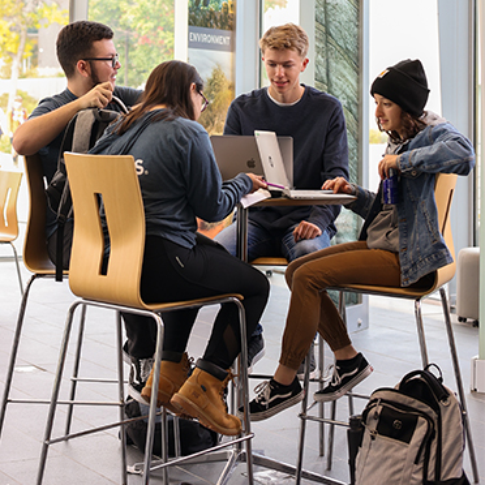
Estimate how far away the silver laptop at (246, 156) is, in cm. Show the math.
Edge pixels: (215, 158), (292, 160)
True size: about 25.7 cm
Size in pixels = sqrt((292 - 215)^2 + (160 - 158)^2) = 77 px
Focal length: about 840 px
Depth = focal length * true size / size in pixels = 840 * 25.7 / 77 = 280.4 cm
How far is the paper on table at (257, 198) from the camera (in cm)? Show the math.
Edge pixels: (240, 204), (269, 191)
True size: about 9.2 cm
Size in pixels = sqrt((269 - 240)^2 + (204 - 191)^2) = 32 px
Depth = focal length * true size / size in pixels = 840 * 9.2 / 32 = 241.5 cm
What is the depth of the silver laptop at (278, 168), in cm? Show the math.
Edge pixels: (255, 131), (346, 203)
True size: about 39.3 cm
Size in pixels = sqrt((346 - 255)^2 + (203 - 131)^2) = 116 px
Depth = focal length * true size / size in pixels = 840 * 39.3 / 116 = 284.6 cm
